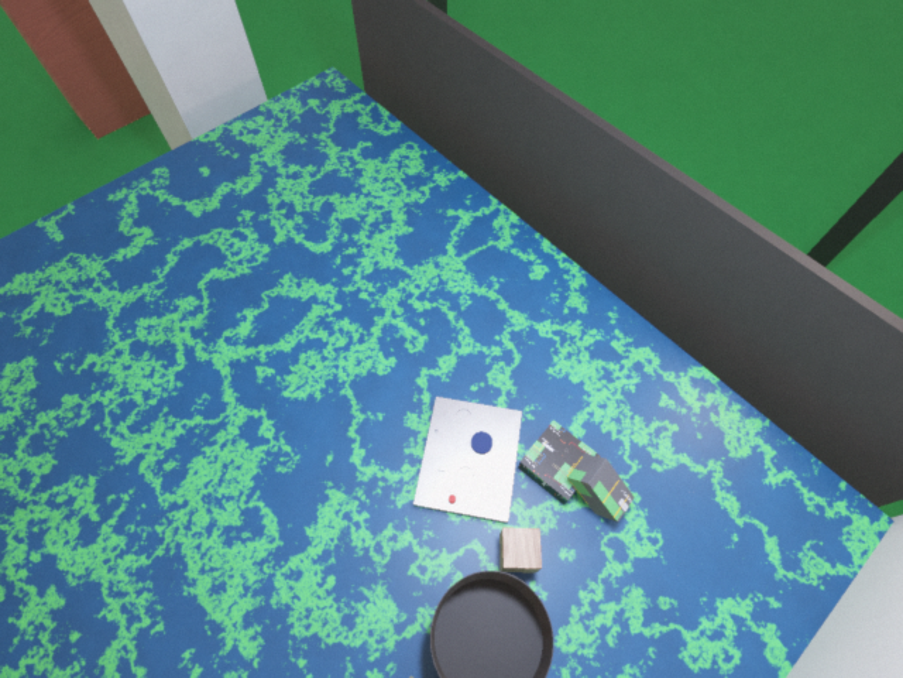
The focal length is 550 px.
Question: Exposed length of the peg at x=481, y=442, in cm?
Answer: About 1 centimeter.

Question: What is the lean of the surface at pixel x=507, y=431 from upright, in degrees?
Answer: About 90°.

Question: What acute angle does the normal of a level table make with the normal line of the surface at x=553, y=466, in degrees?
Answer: About 0°.

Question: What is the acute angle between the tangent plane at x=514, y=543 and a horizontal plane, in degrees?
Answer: About 0°.

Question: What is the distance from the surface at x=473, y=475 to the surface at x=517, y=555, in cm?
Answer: About 14 centimeters.

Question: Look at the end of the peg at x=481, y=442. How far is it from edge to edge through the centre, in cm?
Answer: About 4 centimeters.

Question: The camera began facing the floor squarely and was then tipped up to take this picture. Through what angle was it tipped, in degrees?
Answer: About 29°.

